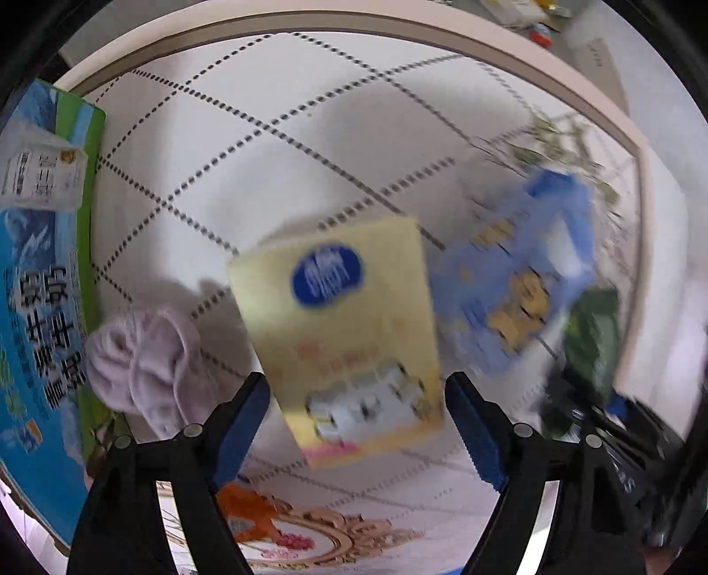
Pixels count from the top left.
Query: Let me check the distance from the surface at 489,178 to the lilac cloth at 141,367.
Result: 191 millimetres
Query: What is the Euclidean distance between the surface at 413,491 and the surface at 497,147?
Result: 223 millimetres
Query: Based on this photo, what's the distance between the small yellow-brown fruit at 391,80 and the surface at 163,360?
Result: This photo doesn't show any small yellow-brown fruit.
Query: Okay, the surface at 325,298 versus the surface at 525,399: which one's closer to the camera?
Result: The surface at 325,298
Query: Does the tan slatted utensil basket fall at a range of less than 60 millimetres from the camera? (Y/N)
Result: I can't find the tan slatted utensil basket in this picture.
Query: How far into the scene is the blue tissue pack, counting from the camera?
Result: 97 millimetres
